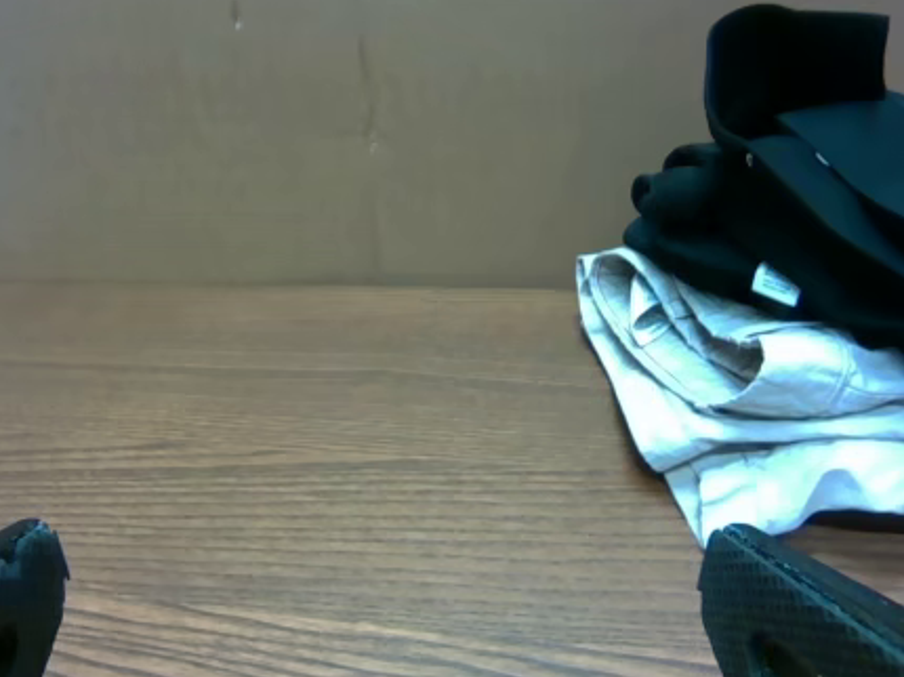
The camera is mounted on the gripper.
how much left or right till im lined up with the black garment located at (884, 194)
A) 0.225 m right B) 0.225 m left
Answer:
A)
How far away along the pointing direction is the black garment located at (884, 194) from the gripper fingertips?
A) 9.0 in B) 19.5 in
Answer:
A)
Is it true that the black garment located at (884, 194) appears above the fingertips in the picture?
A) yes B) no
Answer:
A)
